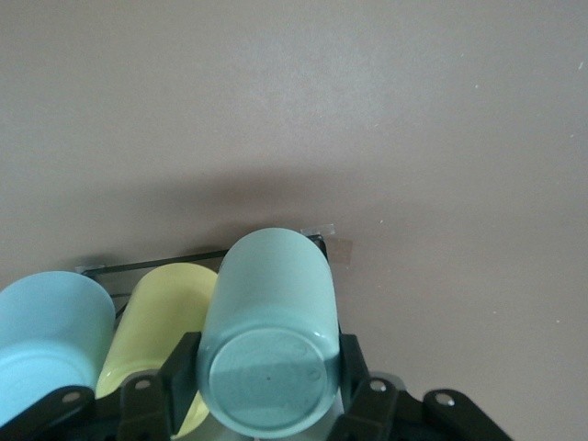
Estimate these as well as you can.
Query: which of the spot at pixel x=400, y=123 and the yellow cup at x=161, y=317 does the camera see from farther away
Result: the spot at pixel x=400, y=123
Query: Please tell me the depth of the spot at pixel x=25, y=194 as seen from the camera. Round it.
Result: about 30 cm
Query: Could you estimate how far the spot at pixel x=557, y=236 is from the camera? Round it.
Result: about 33 cm
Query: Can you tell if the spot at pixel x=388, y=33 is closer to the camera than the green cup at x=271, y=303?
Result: no
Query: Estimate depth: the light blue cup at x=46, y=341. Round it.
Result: about 20 cm
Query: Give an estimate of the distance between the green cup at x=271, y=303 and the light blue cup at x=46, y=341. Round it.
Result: about 15 cm
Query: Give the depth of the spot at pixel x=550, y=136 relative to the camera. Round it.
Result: about 31 cm
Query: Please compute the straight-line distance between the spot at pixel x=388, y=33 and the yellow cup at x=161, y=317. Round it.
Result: about 27 cm
